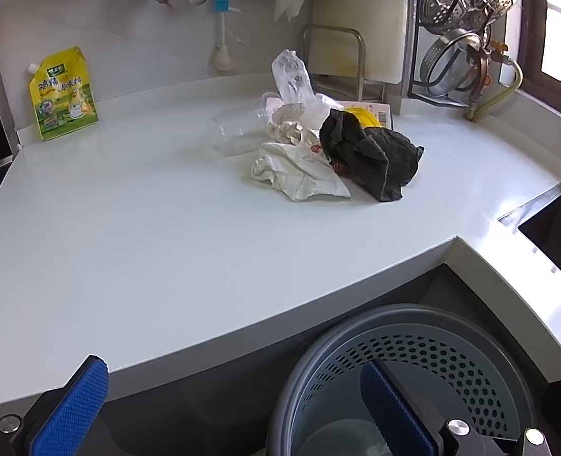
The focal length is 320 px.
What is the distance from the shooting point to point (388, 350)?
32.1cm

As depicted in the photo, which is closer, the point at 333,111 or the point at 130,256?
the point at 130,256

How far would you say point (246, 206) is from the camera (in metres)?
0.30

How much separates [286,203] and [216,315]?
0.467ft

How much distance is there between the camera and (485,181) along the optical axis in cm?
40.6

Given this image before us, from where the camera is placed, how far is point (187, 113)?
1.783 ft

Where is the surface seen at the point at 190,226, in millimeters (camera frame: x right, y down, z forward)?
(-78, -2, 267)

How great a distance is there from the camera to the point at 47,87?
0.45m

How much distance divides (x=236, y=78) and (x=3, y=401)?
0.72 m

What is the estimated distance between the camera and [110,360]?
15.9cm

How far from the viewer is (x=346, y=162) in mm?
331

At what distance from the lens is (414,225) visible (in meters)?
0.29

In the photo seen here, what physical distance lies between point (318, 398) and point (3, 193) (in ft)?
1.69

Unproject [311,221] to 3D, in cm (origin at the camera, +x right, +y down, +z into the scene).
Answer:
(2.8, -0.6, 28.2)

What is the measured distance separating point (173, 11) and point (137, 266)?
1.901 feet

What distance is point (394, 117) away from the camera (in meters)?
0.59

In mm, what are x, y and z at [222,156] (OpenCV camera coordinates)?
(-71, -92, 387)

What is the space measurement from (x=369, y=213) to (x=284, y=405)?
0.623 ft

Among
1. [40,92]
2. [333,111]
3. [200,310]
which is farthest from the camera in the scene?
[40,92]

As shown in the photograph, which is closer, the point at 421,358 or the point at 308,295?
the point at 308,295

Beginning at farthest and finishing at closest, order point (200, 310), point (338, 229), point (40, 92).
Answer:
point (40, 92)
point (338, 229)
point (200, 310)

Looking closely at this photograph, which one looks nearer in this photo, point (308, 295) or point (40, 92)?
point (308, 295)

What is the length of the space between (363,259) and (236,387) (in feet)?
0.52
